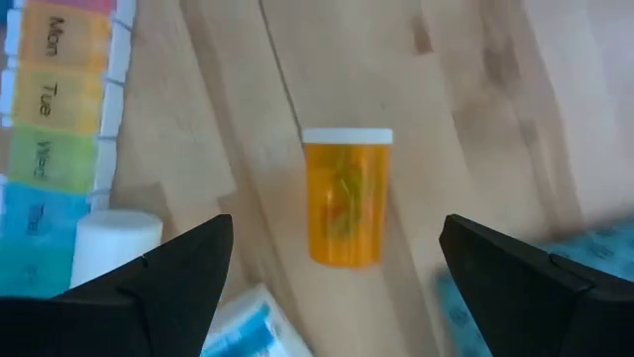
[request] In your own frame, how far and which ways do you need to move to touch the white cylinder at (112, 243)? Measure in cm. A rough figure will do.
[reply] Move the gripper 12 cm to the left, 4 cm down and 5 cm forward.
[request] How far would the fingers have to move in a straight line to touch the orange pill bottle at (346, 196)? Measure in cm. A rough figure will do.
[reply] About 5 cm.
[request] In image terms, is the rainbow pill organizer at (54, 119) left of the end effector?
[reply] Yes.
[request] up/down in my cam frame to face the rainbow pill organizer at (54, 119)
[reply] Move the hand up.
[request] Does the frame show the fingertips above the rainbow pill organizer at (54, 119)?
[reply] No.
